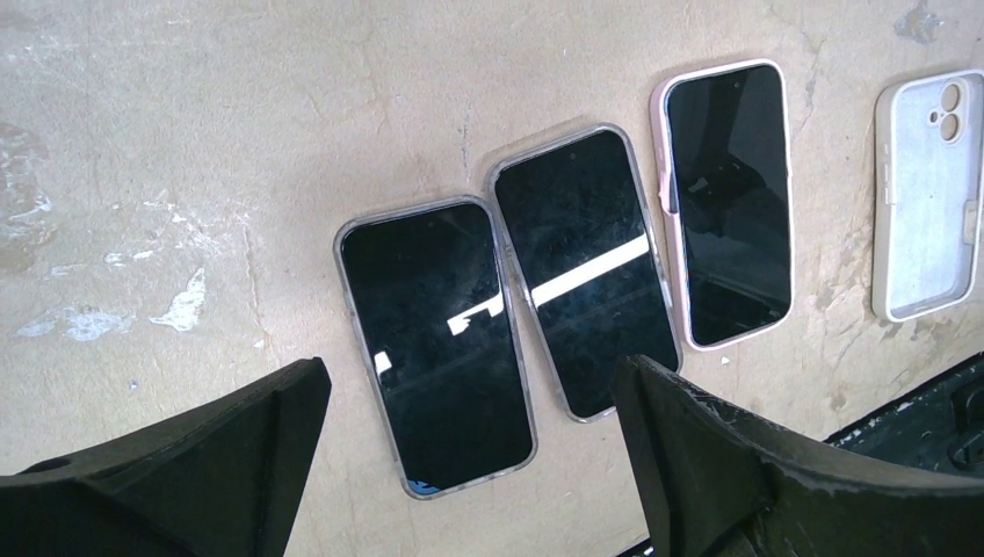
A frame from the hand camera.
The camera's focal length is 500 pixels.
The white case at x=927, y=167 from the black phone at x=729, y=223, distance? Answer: Roughly 6.3 in.
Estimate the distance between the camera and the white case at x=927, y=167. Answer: Roughly 12.4 in.
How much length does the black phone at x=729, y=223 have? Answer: I make the black phone at x=729, y=223 about 5.9 in.
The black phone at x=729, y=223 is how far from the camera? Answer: 10.7 in, roughly.
